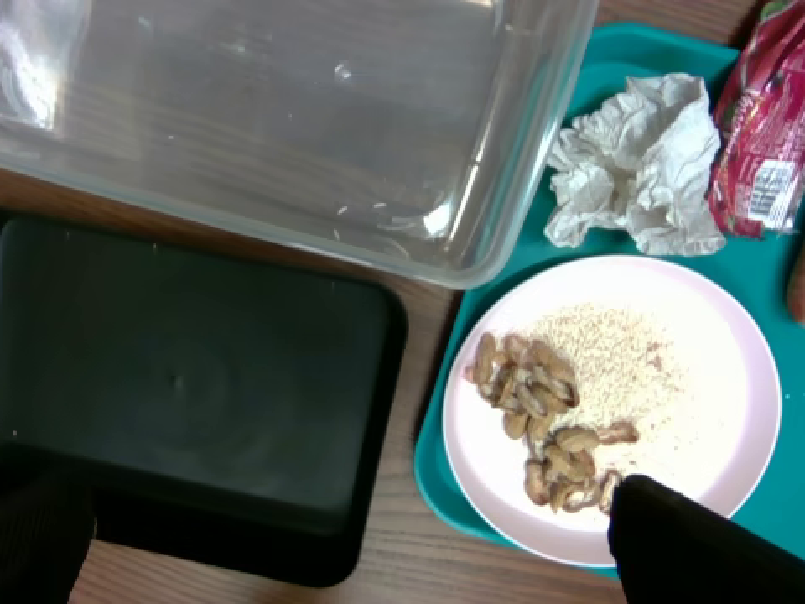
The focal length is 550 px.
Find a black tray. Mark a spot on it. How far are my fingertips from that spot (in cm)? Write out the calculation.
Where the fingertips would meet: at (348, 496), depth ≈ 9.5 cm
Black tray: at (193, 368), depth ≈ 34.4 cm
Ahead = object depth − fingertip depth = 34.4 − 9.5 = 24.9 cm
Right of the fingertips ≈ -10.0 cm
Down from the fingertips ≈ 0.7 cm
Distance = √(ahead² + right² + down²) = √(24.9² + (-10.0)² + 0.7²) = 26.8 cm
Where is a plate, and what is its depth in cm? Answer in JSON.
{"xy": [648, 286], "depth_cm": 30.4}
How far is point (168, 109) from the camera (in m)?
0.32
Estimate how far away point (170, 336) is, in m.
0.34
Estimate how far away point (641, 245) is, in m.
0.27
